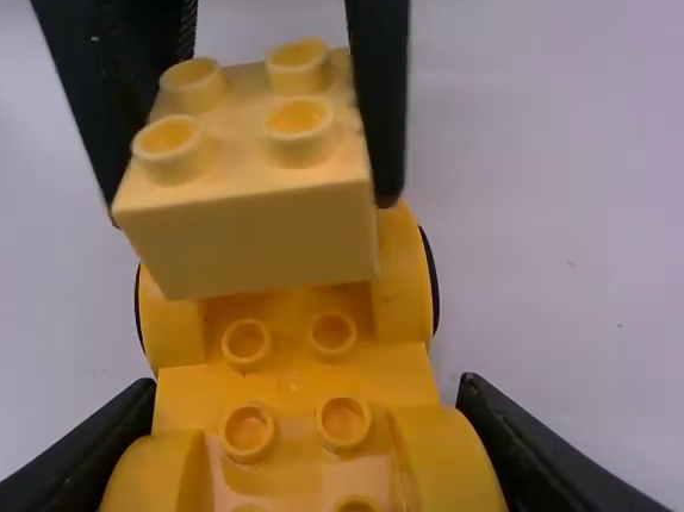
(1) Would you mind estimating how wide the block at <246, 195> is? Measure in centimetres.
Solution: My estimate is 3.2 cm.
